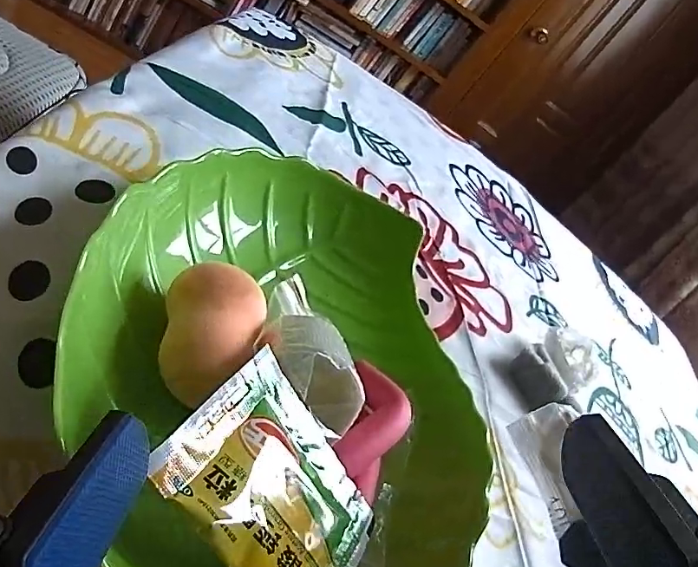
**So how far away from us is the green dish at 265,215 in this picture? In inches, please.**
approx. 10.5 inches

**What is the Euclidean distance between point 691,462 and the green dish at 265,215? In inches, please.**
approx. 19.8 inches

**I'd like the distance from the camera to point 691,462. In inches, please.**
approx. 18.1 inches

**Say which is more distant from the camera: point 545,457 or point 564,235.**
point 564,235

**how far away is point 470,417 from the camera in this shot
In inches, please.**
approx. 8.9 inches

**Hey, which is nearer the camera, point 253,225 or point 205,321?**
point 205,321

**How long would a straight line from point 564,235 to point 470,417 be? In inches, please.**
approx. 18.7 inches

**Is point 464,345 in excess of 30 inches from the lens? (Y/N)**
N

